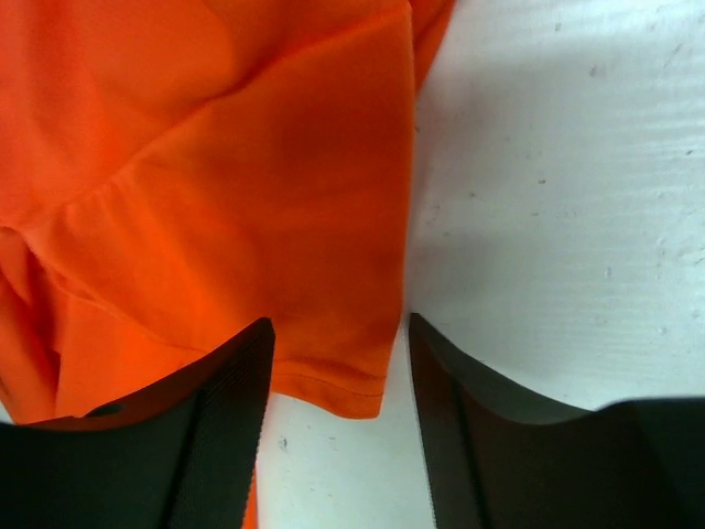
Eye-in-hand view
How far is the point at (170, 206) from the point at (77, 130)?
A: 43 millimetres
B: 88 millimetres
A
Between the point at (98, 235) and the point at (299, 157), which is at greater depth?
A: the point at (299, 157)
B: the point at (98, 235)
B
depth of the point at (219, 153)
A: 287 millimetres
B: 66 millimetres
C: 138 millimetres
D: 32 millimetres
C
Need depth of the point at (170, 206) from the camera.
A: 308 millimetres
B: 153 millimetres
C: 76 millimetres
B
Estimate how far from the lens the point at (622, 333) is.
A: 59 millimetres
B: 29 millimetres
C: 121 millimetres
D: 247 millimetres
C
